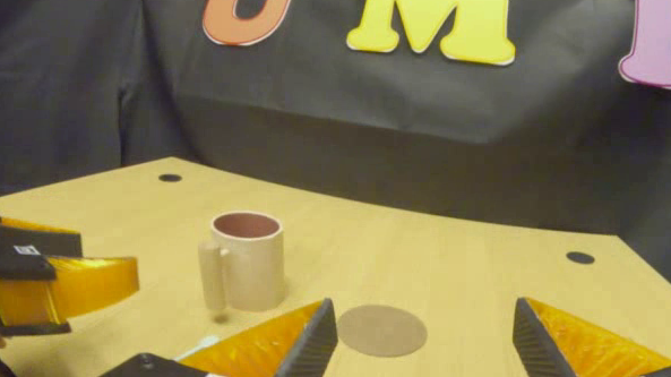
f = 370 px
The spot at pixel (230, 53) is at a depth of 847 mm.
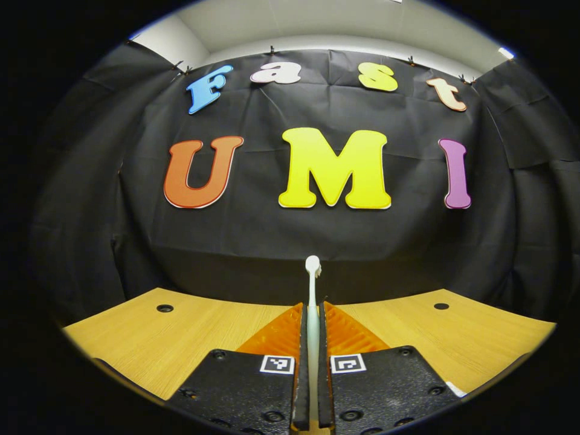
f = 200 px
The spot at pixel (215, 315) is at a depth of 424 mm.
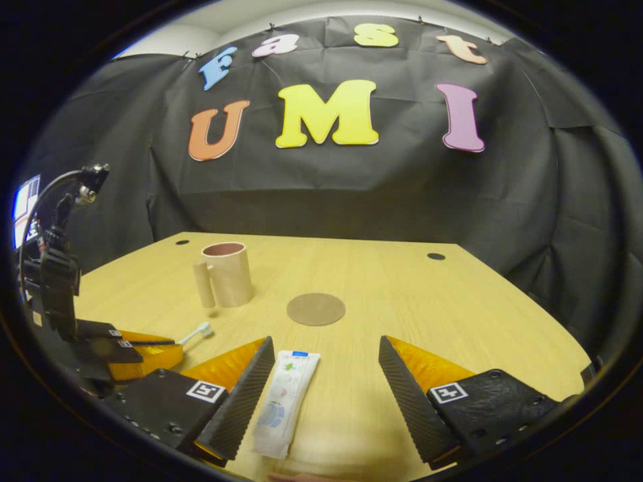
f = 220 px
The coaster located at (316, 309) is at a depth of 331 mm.
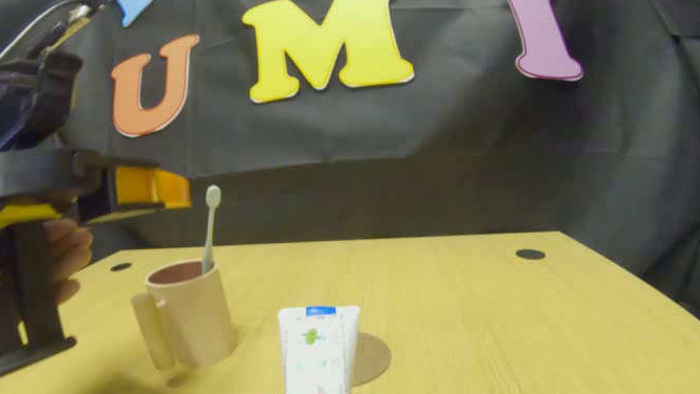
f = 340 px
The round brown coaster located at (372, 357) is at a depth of 284 mm.
